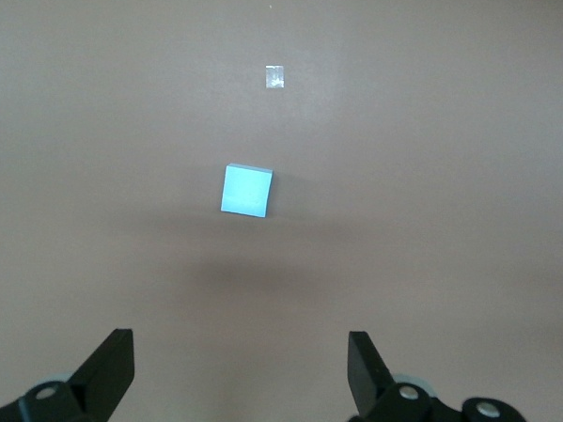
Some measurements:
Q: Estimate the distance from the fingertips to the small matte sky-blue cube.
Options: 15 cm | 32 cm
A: 32 cm
